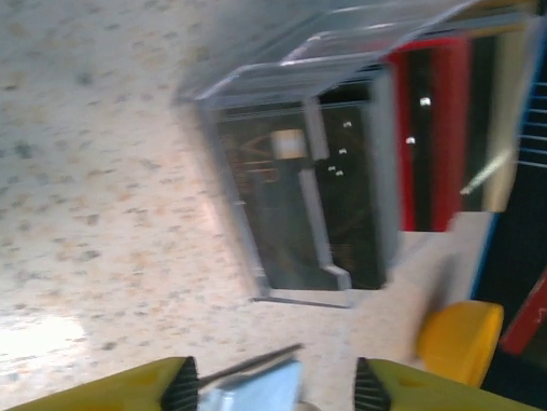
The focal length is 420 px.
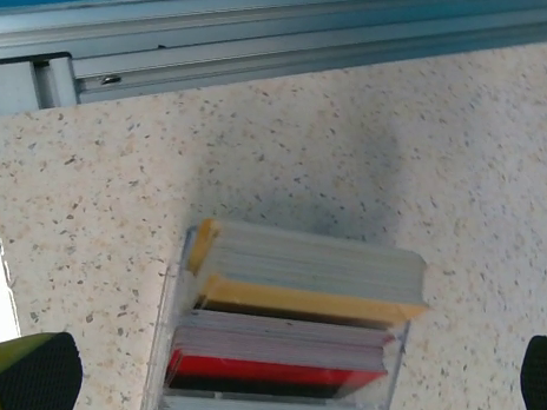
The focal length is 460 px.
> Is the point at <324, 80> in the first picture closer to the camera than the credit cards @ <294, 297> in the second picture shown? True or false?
true
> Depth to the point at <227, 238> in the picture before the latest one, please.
18.2 cm
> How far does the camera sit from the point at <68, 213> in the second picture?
22.4 cm
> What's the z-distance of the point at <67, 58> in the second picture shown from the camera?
23.9 cm
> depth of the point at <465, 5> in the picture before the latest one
16.6 cm
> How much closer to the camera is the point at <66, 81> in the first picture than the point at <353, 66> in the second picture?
14.9 cm
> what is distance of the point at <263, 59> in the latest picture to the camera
25.6 cm
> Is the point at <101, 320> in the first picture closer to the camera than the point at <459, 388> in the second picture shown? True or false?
true
